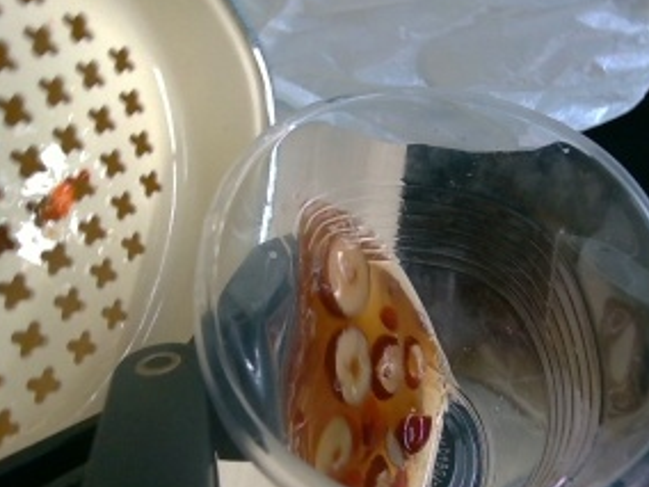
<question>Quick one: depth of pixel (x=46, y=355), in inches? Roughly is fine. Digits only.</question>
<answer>5</answer>
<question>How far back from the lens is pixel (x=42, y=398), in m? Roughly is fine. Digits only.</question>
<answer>0.12</answer>
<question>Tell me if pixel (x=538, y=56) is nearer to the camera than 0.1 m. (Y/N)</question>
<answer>N</answer>
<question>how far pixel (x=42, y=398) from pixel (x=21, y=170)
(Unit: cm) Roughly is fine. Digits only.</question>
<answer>5</answer>
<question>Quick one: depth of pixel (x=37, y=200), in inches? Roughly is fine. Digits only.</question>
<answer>5</answer>
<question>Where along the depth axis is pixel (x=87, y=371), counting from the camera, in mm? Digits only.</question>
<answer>130</answer>
